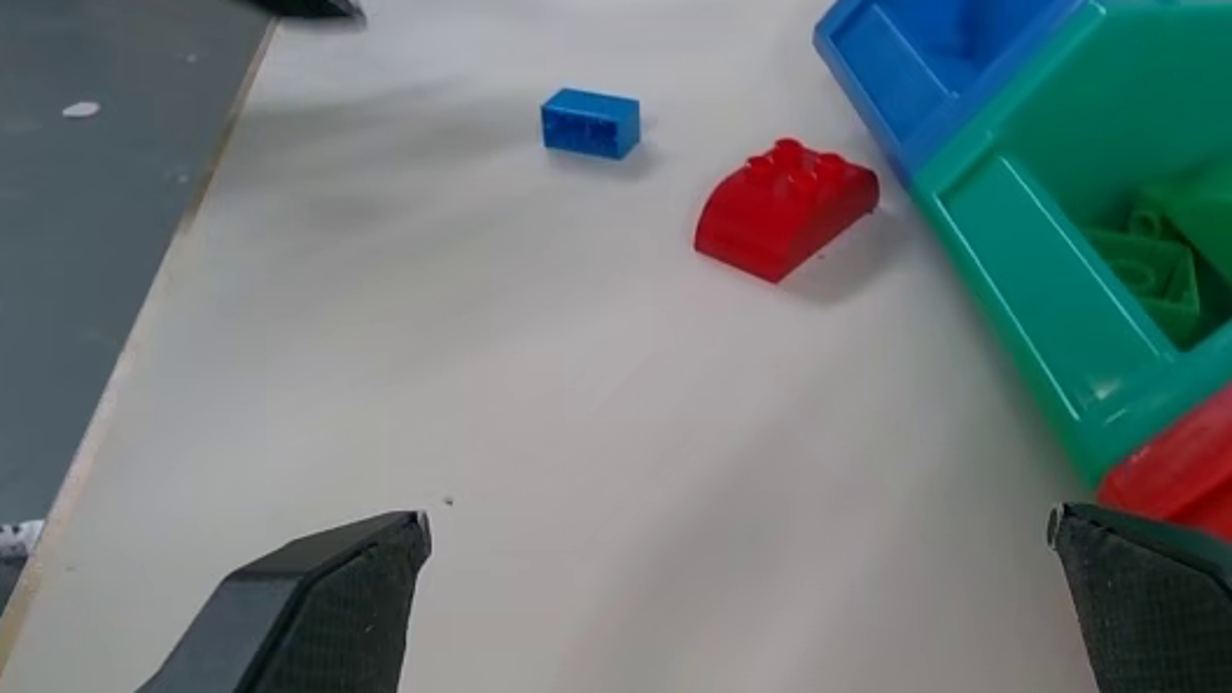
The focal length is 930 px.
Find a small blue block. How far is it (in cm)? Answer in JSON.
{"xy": [591, 124], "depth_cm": 32.8}
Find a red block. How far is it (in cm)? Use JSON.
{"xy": [794, 197], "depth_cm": 28.1}
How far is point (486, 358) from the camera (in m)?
0.265
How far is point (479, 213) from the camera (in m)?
0.319
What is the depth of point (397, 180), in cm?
33.5
